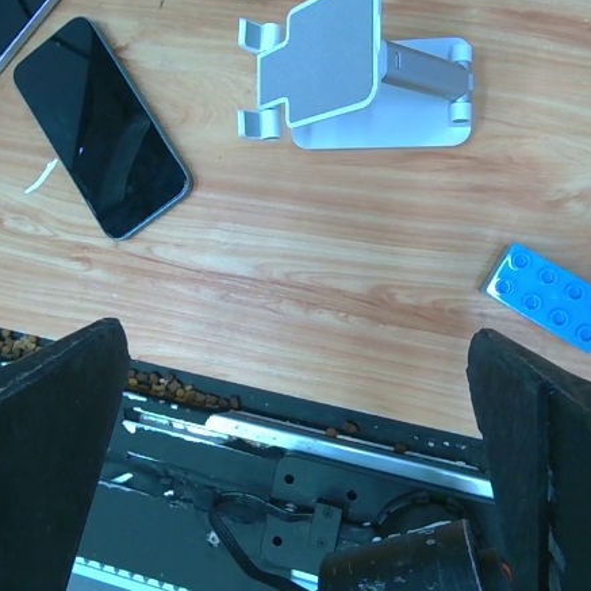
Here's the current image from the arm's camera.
Operator: Sweeping your eyes across from the left edge, would the blue brick at (536, 287) be seen after or before the midpoint?
Robot: after
Operator: If you ran np.flipud on the photo, which side would the blue brick at (536, 287) appear on, right or left?
Robot: right
